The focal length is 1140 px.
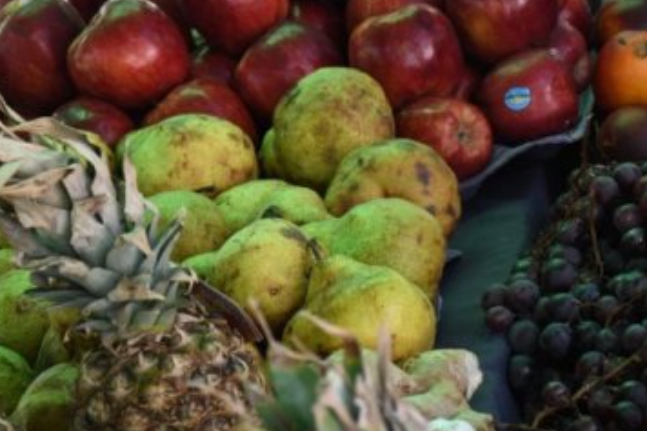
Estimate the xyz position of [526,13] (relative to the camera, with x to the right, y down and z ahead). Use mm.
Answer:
(426, -424, 2398)

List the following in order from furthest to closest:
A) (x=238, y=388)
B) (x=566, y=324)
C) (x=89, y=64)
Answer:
(x=89, y=64) > (x=566, y=324) > (x=238, y=388)

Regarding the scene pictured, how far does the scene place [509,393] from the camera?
1871mm

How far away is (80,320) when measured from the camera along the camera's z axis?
1.51 m

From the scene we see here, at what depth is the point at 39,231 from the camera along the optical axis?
139 cm

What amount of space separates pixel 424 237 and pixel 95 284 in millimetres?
689

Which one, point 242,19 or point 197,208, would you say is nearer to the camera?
point 197,208

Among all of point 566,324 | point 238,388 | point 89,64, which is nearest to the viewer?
point 238,388

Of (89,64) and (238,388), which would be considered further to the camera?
(89,64)

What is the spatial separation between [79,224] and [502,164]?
1.22 m

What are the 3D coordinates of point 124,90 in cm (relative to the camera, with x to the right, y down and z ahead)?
(-42, -27, 242)

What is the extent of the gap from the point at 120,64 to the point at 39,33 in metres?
0.23

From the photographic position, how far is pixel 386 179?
2.09 meters

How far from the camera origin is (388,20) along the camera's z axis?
7.80 ft

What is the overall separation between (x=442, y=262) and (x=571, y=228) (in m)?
0.24

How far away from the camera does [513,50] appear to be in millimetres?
2465

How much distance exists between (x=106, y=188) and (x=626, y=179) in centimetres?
106

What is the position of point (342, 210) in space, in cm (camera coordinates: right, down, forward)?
(4, -1, 211)

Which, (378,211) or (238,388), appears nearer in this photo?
(238,388)

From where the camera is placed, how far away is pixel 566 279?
1.92 meters

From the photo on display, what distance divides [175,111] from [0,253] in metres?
0.50

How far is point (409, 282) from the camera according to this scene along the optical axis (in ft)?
5.93

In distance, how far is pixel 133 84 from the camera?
94.8 inches
